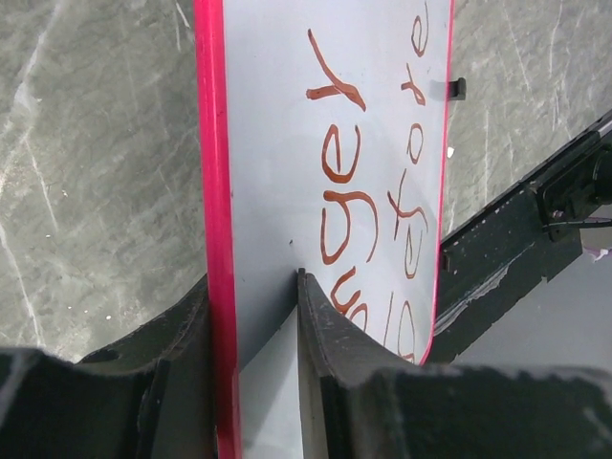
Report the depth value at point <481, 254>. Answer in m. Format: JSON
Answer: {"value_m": 0.434}
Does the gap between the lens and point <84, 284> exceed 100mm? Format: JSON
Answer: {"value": true}
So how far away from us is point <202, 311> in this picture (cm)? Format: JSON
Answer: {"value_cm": 10.5}
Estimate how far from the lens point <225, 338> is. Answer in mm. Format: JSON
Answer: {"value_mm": 111}
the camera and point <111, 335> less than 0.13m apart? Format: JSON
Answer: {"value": false}
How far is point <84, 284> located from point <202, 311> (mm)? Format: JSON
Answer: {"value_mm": 205}
